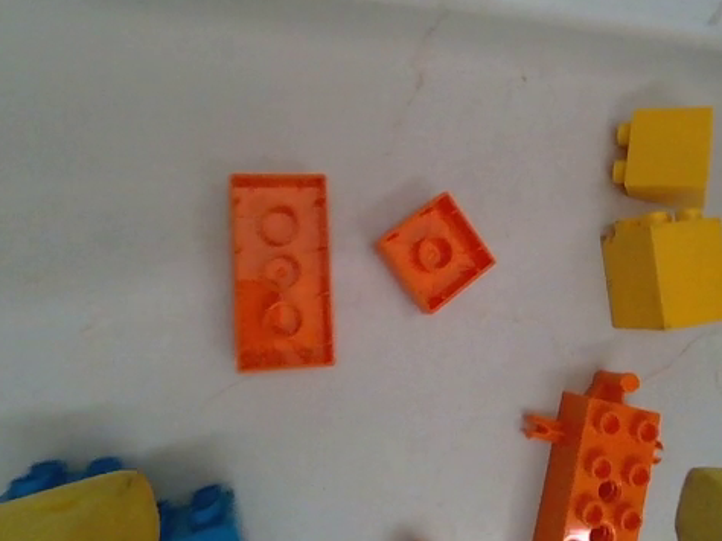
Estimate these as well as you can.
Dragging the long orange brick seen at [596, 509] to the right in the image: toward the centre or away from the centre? Away from the centre.
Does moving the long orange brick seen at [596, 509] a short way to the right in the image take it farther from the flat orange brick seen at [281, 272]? Yes.
